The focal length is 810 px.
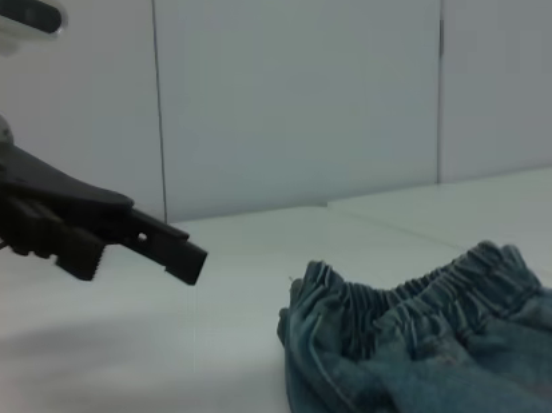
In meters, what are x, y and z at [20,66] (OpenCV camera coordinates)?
(-0.253, -0.139, 0.800)

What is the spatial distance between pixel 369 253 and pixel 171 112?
27.5cm

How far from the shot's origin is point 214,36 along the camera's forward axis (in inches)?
34.70

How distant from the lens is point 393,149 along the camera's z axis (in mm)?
1025

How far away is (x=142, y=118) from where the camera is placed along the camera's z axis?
2.844 ft

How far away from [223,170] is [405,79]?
26.5 cm

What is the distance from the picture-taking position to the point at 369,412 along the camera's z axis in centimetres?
41.7

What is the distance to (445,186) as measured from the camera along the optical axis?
106.6 centimetres

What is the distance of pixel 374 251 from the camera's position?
769 millimetres

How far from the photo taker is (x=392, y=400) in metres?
0.41

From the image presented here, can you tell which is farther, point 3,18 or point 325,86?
point 325,86

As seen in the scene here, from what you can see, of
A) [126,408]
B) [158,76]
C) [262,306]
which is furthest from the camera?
[158,76]

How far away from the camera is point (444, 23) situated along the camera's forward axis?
1018mm

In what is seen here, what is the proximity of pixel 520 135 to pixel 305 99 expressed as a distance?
344 millimetres

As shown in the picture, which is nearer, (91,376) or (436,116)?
(91,376)

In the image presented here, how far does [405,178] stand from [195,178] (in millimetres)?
289

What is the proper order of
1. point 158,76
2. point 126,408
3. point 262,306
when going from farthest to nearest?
point 158,76, point 262,306, point 126,408

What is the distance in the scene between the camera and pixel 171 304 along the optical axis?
0.64 meters

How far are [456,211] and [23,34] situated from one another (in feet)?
1.85

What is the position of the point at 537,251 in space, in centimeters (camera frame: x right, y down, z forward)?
(24.0, 4.1, 74.8)

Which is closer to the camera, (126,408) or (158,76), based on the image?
(126,408)

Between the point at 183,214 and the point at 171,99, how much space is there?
13.2cm

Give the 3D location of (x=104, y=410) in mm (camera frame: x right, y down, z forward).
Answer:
(-97, 116, 466)
